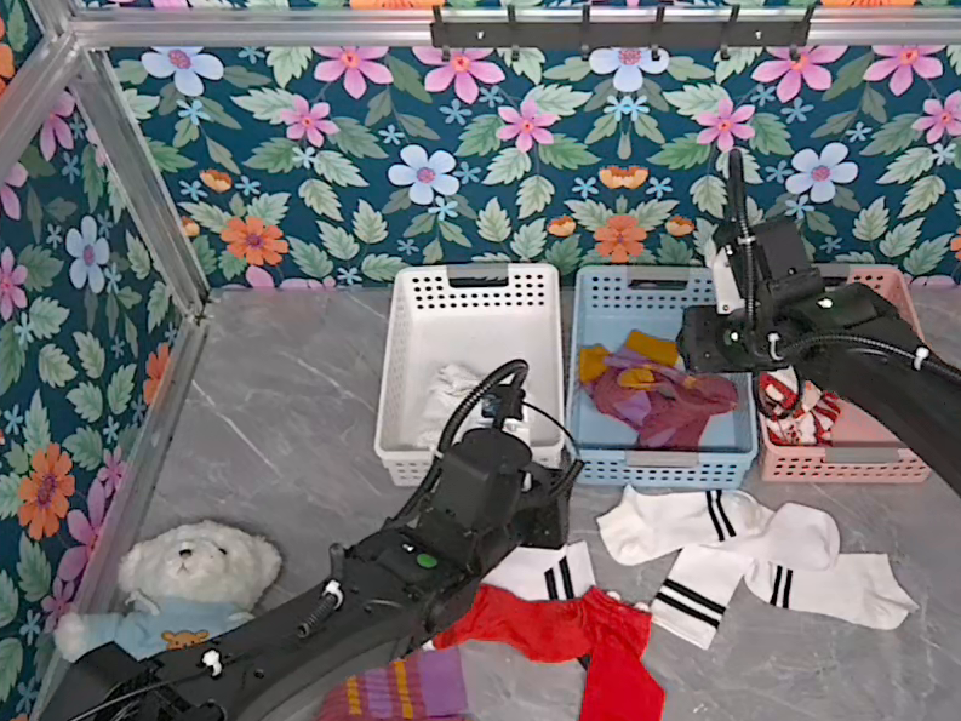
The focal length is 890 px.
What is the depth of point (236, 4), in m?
0.94
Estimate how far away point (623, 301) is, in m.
1.17
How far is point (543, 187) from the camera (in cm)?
113.6
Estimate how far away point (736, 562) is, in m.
0.96
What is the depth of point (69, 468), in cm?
99.8
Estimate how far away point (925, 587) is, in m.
0.95
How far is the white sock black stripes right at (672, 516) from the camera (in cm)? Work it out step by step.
Actual size ≈ 16.8 cm
Edges: (600, 535), (745, 498)
Size in the image = sqrt((745 - 600)^2 + (535 - 498)^2) = 150 px
Depth = focal length * actual size / size in the image = 890 * 16.8 / 150 = 99.7 cm
